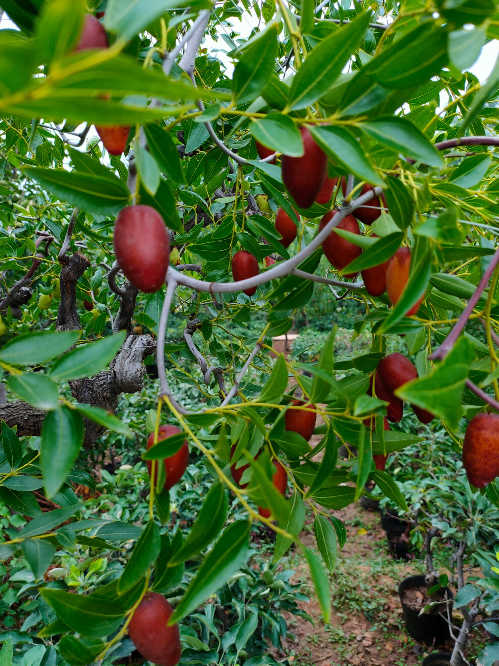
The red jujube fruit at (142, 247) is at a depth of 27 cm.
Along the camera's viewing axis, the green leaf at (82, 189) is 29 cm out.
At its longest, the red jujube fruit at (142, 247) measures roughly 4 cm.
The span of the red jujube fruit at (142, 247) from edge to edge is 3 cm.
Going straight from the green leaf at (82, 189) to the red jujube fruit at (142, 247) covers 5 cm.
